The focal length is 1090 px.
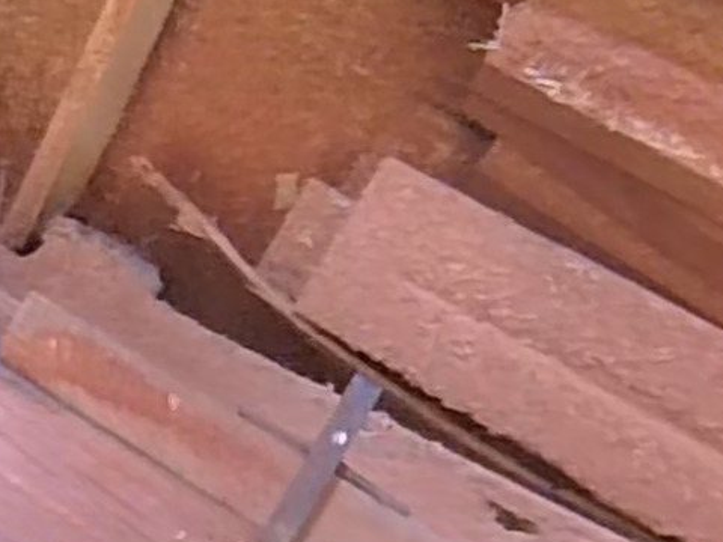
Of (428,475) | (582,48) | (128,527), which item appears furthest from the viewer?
(582,48)

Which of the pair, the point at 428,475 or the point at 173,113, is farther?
the point at 173,113

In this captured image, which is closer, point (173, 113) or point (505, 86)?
point (505, 86)

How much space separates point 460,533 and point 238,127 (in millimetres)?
389

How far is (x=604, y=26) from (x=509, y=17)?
0.06m

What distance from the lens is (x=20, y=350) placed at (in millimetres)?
438

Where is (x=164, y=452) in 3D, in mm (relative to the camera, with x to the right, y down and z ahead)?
(-79, 73, 433)

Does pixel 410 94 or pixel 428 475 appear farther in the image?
pixel 410 94

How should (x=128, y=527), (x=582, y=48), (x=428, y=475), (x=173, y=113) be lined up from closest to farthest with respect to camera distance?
(x=128, y=527) < (x=428, y=475) < (x=582, y=48) < (x=173, y=113)

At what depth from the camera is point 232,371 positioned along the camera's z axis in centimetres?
60.8

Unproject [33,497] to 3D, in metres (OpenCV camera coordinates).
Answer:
(-0.132, 0.091, 0.424)

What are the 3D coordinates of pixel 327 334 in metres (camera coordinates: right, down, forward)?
(-0.021, 0.038, 0.656)

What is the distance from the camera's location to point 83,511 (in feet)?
1.39

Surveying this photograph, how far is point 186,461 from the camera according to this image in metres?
0.43

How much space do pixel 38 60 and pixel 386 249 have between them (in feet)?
1.60

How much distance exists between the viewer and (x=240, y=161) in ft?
2.81

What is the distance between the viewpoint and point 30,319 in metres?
0.44

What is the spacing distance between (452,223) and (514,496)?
160 mm

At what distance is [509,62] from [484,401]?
206mm

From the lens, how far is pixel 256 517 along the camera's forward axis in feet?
1.40

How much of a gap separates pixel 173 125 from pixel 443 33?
0.22m

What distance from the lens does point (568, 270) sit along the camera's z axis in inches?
25.57

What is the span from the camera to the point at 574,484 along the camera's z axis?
0.63 meters
